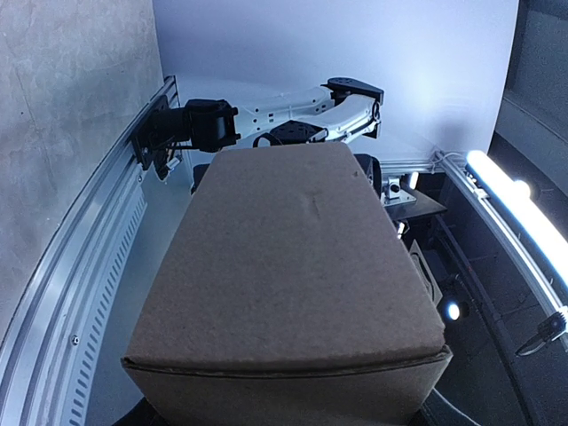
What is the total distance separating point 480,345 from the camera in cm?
265.9

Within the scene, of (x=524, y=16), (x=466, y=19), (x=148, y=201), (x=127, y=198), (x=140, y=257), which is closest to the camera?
(x=127, y=198)

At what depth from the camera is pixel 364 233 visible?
8.0 cm

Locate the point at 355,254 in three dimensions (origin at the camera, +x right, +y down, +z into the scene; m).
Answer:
(0.017, 0.010, 0.074)

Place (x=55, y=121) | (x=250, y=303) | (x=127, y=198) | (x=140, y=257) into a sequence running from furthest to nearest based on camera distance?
(x=140, y=257) → (x=127, y=198) → (x=55, y=121) → (x=250, y=303)

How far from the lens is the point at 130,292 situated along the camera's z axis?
38.8 cm

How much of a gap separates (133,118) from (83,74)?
0.508ft

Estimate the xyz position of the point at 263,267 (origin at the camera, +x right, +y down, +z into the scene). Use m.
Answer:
(-0.005, 0.012, 0.072)

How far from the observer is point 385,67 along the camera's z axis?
0.67 metres

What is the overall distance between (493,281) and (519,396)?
1.20 meters

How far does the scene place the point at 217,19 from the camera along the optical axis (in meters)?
0.57

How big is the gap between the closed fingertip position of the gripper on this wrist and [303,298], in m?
0.05

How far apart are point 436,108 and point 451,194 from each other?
3109 mm

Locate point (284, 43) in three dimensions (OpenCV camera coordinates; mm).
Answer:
(-1, -374, 623)

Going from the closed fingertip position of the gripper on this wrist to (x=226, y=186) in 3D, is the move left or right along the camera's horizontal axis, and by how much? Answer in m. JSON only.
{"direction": "left", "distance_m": 0.021}

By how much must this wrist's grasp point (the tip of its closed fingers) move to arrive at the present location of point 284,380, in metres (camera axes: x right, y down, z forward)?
(-0.001, -0.021, -0.043)

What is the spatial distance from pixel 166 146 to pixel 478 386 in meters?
3.55

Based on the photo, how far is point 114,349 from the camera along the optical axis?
12.40 inches

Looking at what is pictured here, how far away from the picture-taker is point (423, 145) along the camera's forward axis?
81.7 centimetres

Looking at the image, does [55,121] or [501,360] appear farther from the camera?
[501,360]

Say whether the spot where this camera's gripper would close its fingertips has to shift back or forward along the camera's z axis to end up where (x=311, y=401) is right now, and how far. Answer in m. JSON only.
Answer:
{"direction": "back", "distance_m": 0.039}

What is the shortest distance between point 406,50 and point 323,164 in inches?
27.87

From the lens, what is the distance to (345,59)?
65.7 centimetres

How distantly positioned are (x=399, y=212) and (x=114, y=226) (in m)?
0.70

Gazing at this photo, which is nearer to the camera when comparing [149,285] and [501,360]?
[149,285]

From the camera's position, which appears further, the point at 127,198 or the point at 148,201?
the point at 148,201

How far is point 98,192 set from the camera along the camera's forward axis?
1.077ft
